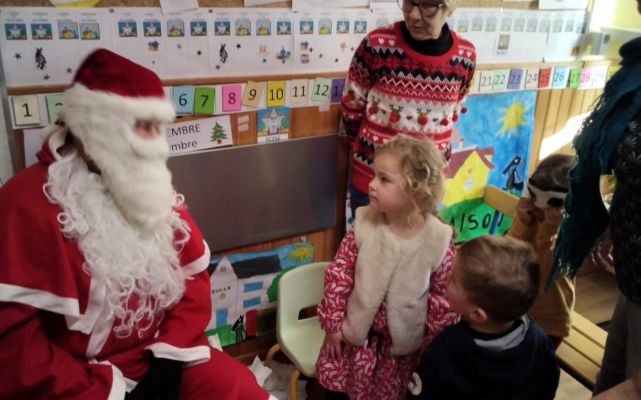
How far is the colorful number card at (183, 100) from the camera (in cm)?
163.5
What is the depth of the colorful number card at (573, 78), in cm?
243.4
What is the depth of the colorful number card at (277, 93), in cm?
178.3
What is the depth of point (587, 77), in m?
2.47
